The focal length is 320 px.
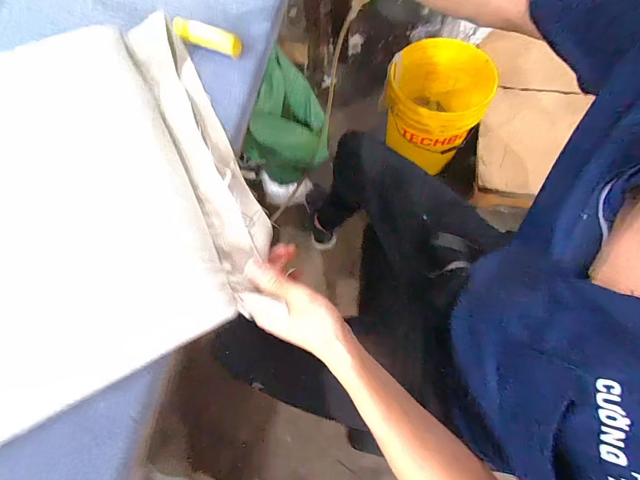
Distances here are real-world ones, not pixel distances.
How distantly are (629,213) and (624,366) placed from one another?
9.6 cm

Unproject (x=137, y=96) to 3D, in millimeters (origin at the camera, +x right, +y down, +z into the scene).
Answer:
(-241, -191, 428)

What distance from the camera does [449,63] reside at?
1.094 m

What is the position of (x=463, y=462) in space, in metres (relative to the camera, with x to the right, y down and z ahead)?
(0.148, 0.228, 0.335)

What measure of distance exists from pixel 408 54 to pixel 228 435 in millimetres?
1322

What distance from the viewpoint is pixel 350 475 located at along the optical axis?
0.911m

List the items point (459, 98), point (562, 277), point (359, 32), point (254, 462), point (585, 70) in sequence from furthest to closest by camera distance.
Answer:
point (359, 32)
point (459, 98)
point (254, 462)
point (585, 70)
point (562, 277)

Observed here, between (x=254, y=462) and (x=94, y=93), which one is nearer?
(x=94, y=93)

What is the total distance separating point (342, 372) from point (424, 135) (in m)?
0.897

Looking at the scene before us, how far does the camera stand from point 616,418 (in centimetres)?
17.9

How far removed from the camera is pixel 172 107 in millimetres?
417

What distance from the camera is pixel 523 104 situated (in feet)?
3.912

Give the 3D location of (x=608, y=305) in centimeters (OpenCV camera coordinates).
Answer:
(17.5, 4.0, 19.4)

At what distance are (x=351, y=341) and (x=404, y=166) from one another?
3.412 ft

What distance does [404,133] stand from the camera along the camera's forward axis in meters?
1.074

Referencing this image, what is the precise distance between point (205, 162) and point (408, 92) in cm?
107.0

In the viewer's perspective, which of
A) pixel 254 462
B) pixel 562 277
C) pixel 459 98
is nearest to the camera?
pixel 562 277

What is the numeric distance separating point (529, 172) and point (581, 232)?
1.021 metres

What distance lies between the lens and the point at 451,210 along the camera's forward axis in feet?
4.009

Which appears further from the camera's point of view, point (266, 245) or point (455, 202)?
point (455, 202)

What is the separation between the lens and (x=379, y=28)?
5.029 ft

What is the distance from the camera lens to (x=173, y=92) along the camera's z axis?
1.412 feet

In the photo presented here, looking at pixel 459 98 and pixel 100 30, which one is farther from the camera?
pixel 459 98
